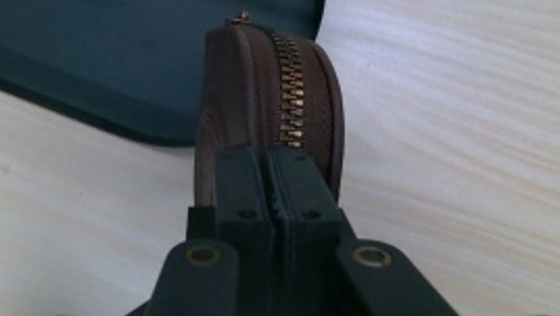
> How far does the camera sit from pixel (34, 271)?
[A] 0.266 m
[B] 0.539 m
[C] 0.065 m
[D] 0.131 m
[A]
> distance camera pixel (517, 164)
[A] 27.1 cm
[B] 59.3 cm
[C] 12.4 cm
[A]
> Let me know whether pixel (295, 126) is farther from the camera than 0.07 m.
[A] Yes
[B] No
[A]
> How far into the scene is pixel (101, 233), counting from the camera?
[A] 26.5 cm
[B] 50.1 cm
[A]
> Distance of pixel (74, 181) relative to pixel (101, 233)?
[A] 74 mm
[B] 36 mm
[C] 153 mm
[B]
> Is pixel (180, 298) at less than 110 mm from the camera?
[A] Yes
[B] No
[A]
